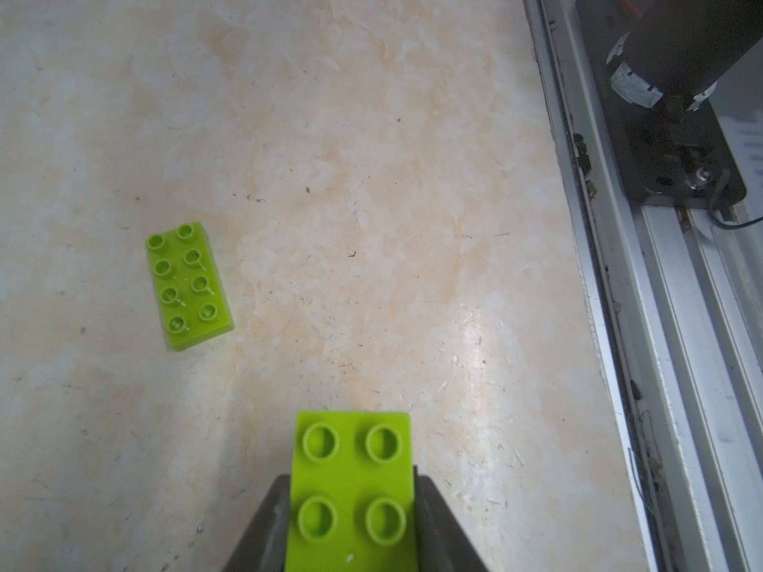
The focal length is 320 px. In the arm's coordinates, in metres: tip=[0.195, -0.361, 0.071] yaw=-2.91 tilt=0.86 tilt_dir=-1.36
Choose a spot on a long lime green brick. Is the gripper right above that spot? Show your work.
Long lime green brick: at (353, 481)
Spot straight below the gripper: (344, 484)
Error right in the picture ≈ 0.001 m
Error up in the picture ≈ 0.002 m
Picture right, in the arm's axes = (cos(yaw), sin(yaw)) = (cos(-2.91), sin(-2.91)) = (-0.973, -0.230)
Picture up, in the arm's axes = (-sin(yaw), cos(yaw)) = (0.230, -0.973)
Move = error right × picture right + error up × picture up = 0.001 × (-0.973, -0.230) + 0.002 × (0.230, -0.973) = (-0.001, -0.002) m
New position = tip + move = (0.195, -0.361) + (-0.001, -0.002) = (0.194, -0.363) m
Distance to move = √((-0.001)² + (-0.002)²) = 0.002 m
Lined up (within 0.02 m)? 0.002 < 0.02, so yes
